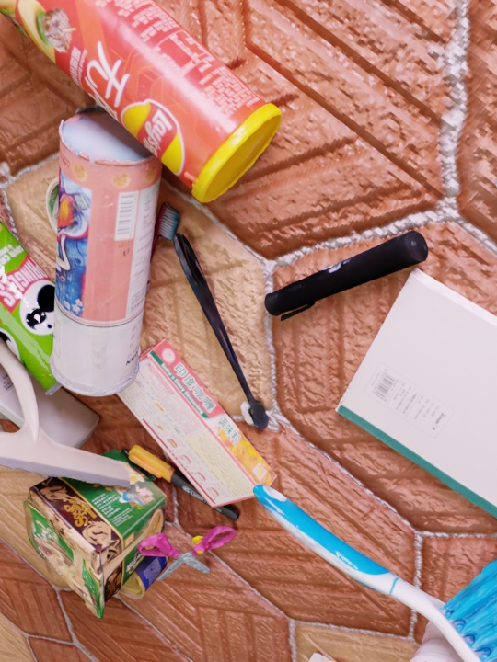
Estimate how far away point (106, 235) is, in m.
0.57
